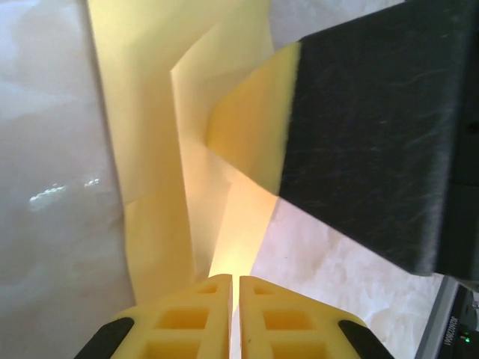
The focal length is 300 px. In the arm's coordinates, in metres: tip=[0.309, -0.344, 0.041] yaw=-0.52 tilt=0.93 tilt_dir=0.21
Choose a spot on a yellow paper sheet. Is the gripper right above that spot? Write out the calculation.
Yellow paper sheet: pixel (174, 55)
Going straight down, the gripper lands at: (190, 277)
Error right in the picture ≈ -0.011 m
Error up in the picture ≈ 0.084 m
Picture right, in the arm's axes = (cos(yaw), sin(yaw)) = (cos(-0.52), sin(-0.52)) = (0.868, -0.497)
Picture up, in the arm's axes = (-sin(yaw), cos(yaw)) = (0.497, 0.868)
Move = error right × picture right + error up × picture up = -0.011 × (0.868, -0.497) + 0.084 × (0.497, 0.868) = (0.032, 0.078) m
New position = tip + move = (0.309, -0.344) + (0.032, 0.078) = (0.341, -0.266) m
Distance to move = √(0.032² + 0.078²) = 0.084 m
Lined up (within 0.02 m)? 0.084 ≥ 0.02, so no
